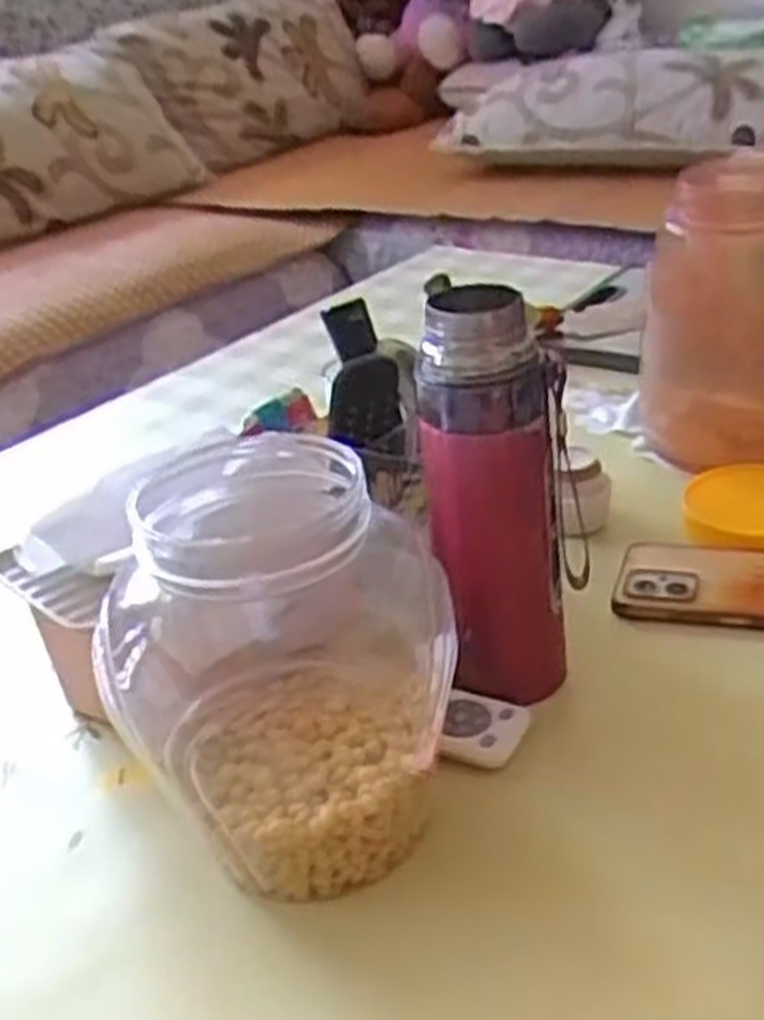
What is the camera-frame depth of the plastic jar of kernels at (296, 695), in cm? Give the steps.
Edges: (278, 431), (278, 900)
True span across the view ≈ 20.7 cm
Apparent span = 900 - 431 = 469 px
Focal length ≈ 1090 px
Distance = focal length × true span / apparent span = 1090 × 20.7 / 469 = 48.1 cm
